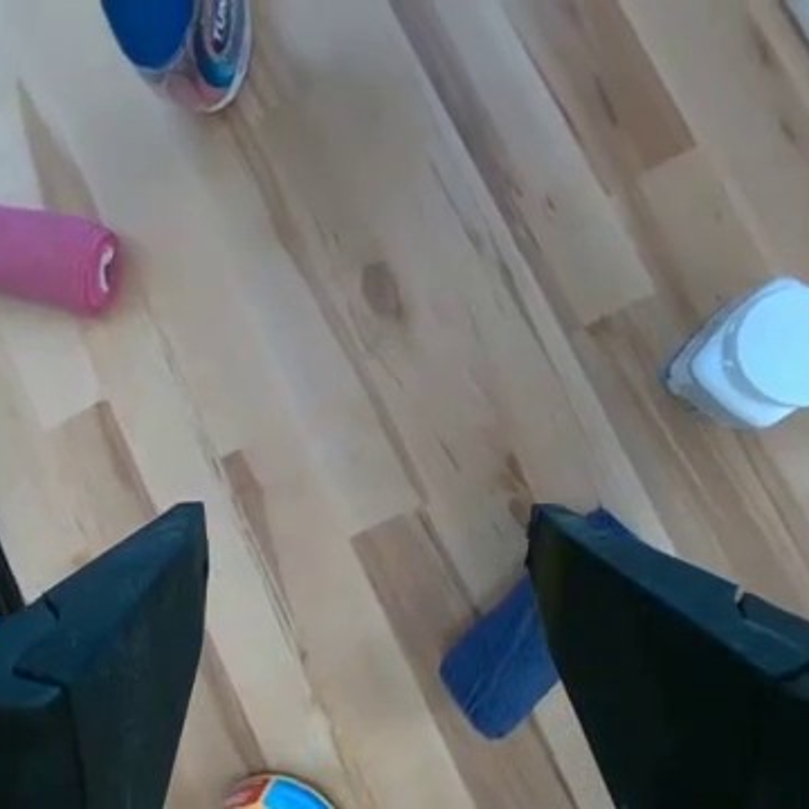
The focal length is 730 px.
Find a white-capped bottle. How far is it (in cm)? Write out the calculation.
Position in the image: (776, 356)
Edge pixels: (739, 299), (795, 412)
Size in pixels = √((795 - 739)² + (412 - 299)²) = 126 px
Real size ≈ 4.3 cm
Distance from the camera = focal length × real size / size in pixels = 730 × 4.3 / 126 = 24.9 cm
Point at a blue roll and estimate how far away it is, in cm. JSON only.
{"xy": [497, 659], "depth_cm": 30.6}
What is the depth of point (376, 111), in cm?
35.5
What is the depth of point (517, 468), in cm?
33.7
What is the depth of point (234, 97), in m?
0.374
